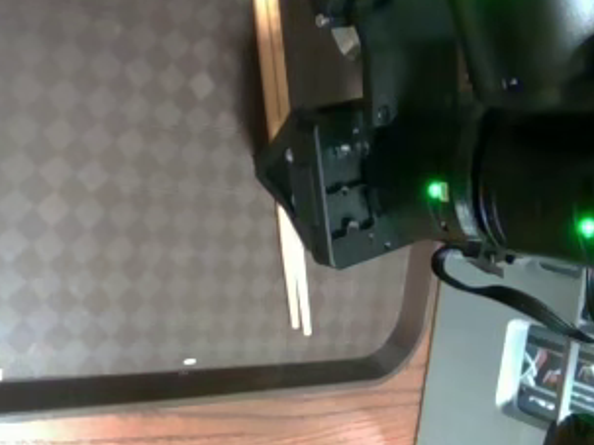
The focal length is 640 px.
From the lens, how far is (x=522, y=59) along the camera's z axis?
18.8 centimetres

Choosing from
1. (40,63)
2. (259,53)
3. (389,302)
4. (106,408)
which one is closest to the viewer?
(40,63)

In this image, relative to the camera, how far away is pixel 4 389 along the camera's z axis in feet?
0.940

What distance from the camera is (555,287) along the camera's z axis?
0.397m

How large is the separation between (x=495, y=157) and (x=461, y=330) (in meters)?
0.246

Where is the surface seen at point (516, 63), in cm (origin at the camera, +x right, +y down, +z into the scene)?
(6.3, -4.6, 19.0)

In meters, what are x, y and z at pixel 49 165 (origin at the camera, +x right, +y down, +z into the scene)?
(-0.115, -0.026, 0.287)

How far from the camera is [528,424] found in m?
0.404

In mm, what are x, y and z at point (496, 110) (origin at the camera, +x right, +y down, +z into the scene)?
(67, -38, 223)

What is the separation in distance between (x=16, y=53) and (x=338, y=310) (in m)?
0.239

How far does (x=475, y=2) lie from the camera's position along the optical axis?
18.7cm

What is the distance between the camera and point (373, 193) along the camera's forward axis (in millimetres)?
272

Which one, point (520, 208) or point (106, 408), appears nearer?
point (520, 208)

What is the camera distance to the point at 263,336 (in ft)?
1.226

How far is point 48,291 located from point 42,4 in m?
0.131

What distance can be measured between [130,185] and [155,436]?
0.451ft

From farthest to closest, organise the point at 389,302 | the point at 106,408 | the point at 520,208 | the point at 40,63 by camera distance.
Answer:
the point at 389,302 > the point at 106,408 > the point at 40,63 > the point at 520,208

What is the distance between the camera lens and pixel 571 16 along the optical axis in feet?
0.577

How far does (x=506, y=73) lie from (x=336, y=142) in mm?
82

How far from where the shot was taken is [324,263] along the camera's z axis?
0.271 metres

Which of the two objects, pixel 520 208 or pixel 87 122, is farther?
pixel 87 122

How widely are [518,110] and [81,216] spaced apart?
19.9 cm
